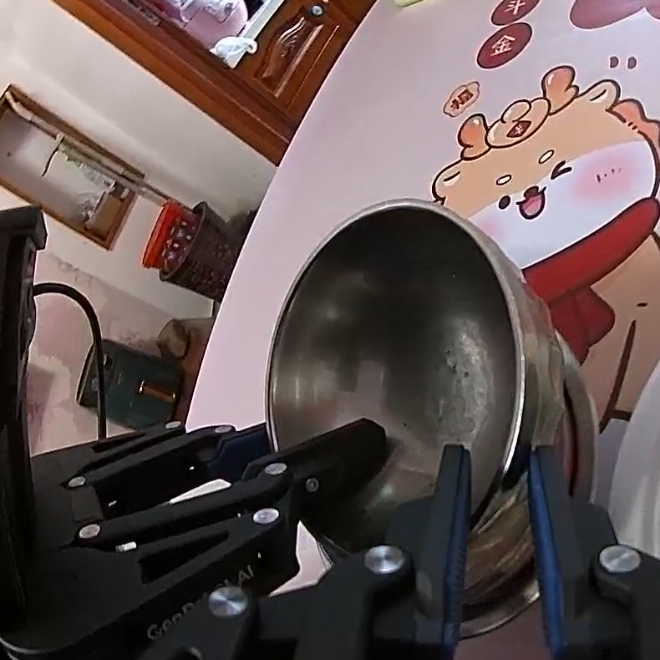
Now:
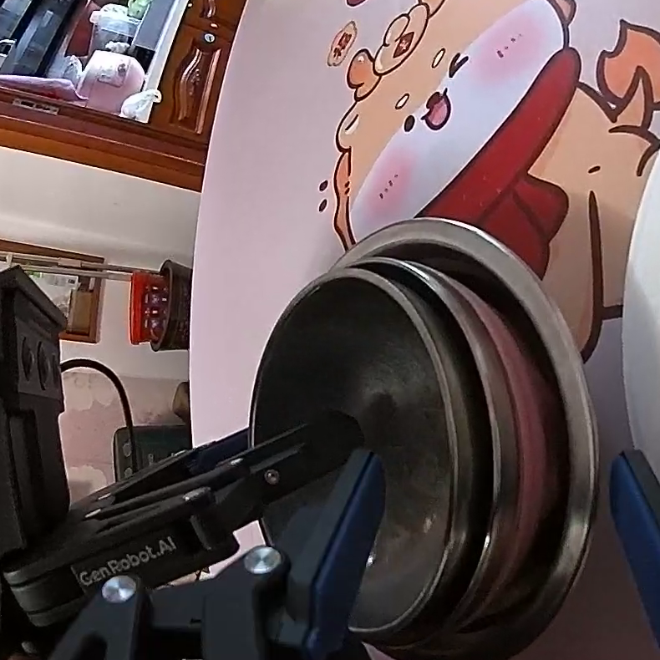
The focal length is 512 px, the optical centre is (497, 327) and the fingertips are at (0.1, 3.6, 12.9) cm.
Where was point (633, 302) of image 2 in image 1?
[639, 415]
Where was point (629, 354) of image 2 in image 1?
[624, 452]
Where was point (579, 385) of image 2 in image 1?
[594, 452]
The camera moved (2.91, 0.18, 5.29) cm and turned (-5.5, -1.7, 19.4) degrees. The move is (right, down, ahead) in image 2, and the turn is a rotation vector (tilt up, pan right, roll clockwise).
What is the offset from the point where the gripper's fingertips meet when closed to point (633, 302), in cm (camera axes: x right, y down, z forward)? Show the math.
Same point in image 1: (639, 415)
Lens distortion: too large to triangulate
Depth by eye ≈ 14.7 cm
Right of the camera = (x − centre x) × depth / focal length = (633 − 497) × 14.7 / 512 = 3.9 cm
Down from the camera = (y − centre y) × depth / focal length = (302 − 327) × 14.7 / 512 = -0.7 cm
Offset = (right, down, depth) − fingertips = (3.9, -0.7, 14.7) − (0.1, 3.6, 12.9) = (3.8, -4.3, 1.8) cm
Between the fingers? no
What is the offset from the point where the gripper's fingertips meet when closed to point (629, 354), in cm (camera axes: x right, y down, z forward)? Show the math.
Same point in image 1: (624, 452)
Lens distortion: too large to triangulate
Depth by eye ≈ 14.6 cm
Right of the camera = (x − centre x) × depth / focal length = (629 − 497) × 14.6 / 512 = 3.8 cm
Down from the camera = (y − centre y) × depth / focal length = (354 − 327) × 14.6 / 512 = 0.8 cm
Offset = (right, down, depth) − fingertips = (3.8, 0.8, 14.6) − (0.1, 3.6, 12.9) = (3.7, -2.8, 1.7) cm
Between the fingers? no
